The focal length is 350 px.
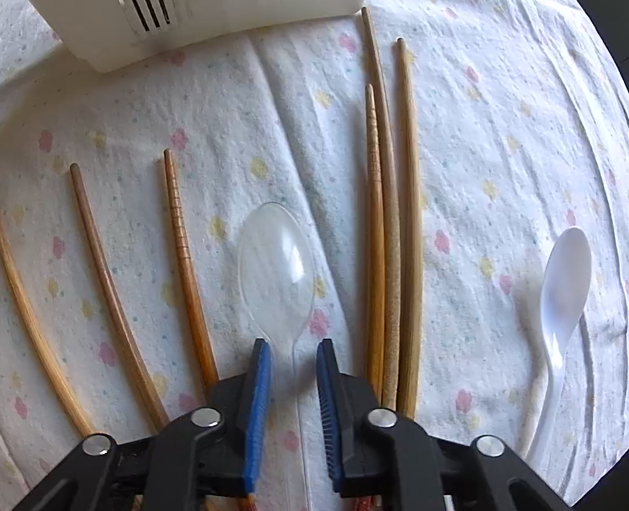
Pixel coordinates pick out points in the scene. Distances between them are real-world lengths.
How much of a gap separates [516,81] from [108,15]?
0.645 ft

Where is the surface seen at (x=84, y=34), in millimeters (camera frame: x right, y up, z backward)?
(-86, 86, -94)

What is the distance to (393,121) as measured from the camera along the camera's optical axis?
0.14 meters

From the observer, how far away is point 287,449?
127 millimetres

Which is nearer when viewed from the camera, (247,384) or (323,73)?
(247,384)

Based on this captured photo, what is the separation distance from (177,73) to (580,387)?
10.30 inches

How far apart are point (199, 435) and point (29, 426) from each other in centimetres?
12.0

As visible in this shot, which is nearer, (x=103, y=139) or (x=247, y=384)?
(x=247, y=384)

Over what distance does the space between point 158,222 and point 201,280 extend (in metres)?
0.03

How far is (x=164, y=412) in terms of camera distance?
119 mm

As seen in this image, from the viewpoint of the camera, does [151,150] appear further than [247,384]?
Yes

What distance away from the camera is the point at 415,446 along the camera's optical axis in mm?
68

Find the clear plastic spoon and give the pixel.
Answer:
(277, 256)

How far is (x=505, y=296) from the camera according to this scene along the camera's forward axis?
144 millimetres

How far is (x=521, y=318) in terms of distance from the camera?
145 millimetres

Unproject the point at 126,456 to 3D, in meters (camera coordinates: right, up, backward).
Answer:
(-0.044, -0.048, -0.066)

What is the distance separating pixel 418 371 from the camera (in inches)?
5.34

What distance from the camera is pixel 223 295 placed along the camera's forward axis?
127mm
